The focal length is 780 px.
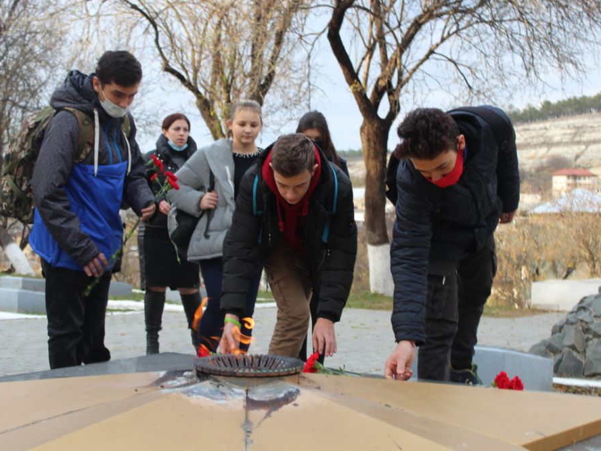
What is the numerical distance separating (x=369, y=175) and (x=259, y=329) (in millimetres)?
6142

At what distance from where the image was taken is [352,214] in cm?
367

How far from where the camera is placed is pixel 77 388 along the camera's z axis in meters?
2.49

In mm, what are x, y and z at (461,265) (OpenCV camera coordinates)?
(799, 196, 3889)

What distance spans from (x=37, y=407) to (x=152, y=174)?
12.1 ft

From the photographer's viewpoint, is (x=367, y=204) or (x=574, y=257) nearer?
(x=367, y=204)

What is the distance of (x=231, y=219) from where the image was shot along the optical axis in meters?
4.68

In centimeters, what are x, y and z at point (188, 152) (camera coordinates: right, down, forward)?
(-87, -57, 610)

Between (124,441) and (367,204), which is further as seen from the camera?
(367,204)

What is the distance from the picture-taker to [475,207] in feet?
11.5

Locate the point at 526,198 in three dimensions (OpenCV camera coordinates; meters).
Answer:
(8.03, -0.95, 27.89)

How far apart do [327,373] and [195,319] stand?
2.57 m

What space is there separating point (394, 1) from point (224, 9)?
364cm

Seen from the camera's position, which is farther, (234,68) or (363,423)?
(234,68)

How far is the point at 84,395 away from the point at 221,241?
2251mm

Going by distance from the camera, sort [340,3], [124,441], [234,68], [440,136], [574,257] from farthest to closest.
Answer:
[574,257]
[234,68]
[340,3]
[440,136]
[124,441]

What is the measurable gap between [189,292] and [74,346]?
2.20 metres

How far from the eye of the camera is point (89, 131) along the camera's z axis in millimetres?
3861

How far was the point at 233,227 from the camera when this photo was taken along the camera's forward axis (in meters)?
3.65

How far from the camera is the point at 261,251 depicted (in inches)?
147

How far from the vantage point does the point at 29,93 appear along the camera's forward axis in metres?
25.5

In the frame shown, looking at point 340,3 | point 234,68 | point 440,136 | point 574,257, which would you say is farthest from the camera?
point 574,257

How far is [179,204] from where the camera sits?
15.5 ft
